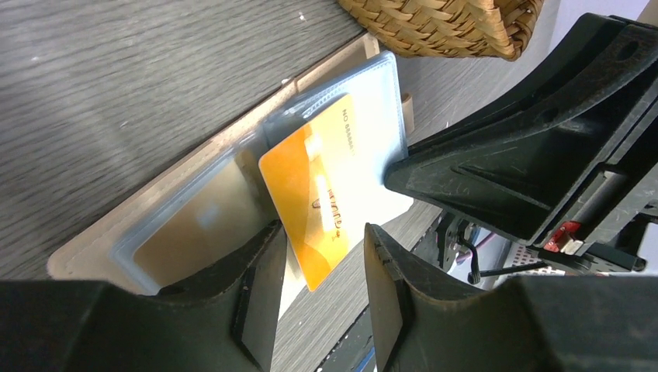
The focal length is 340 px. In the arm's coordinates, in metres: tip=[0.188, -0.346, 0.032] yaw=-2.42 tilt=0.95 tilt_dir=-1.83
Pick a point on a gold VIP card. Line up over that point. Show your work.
Gold VIP card: at (309, 167)
Going straight down, the gripper lands at: (312, 223)
Gap right in the picture ≈ -0.001 m
Gap up in the picture ≈ 0.028 m
Picture right, in the arm's axes = (cos(yaw), sin(yaw)) = (cos(-2.42), sin(-2.42)) = (-0.751, -0.661)
Picture up, in the arm's axes = (-sin(yaw), cos(yaw)) = (0.661, -0.751)
Move = gap right · picture right + gap up · picture up = -0.001 · (-0.751, -0.661) + 0.028 · (0.661, -0.751) = (0.019, -0.020) m
Target = tip + move = (0.188, -0.346) + (0.019, -0.020) = (0.207, -0.366) m
Length of the move = √(0.019² + (-0.020)²) = 0.028 m
Already lined up (within 0.02 m)? 0.028 ≥ 0.02, so no
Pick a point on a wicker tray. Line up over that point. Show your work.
Wicker tray: at (421, 27)
Going straight down, the gripper lands at: (312, 223)
Gap right in the picture ≈ 0.038 m
Gap up in the picture ≈ 0.081 m
Picture right, in the arm's axes = (cos(yaw), sin(yaw)) = (cos(-2.42), sin(-2.42)) = (-0.751, -0.661)
Picture up, in the arm's axes = (-sin(yaw), cos(yaw)) = (0.661, -0.751)
Move = gap right · picture right + gap up · picture up = 0.038 · (-0.751, -0.661) + 0.081 · (0.661, -0.751) = (0.025, -0.086) m
Target = tip + move = (0.188, -0.346) + (0.025, -0.086) = (0.213, -0.432) m
Length of the move = √(0.025² + (-0.086)²) = 0.090 m
Already lined up (within 0.02 m)? 0.090 ≥ 0.02, so no
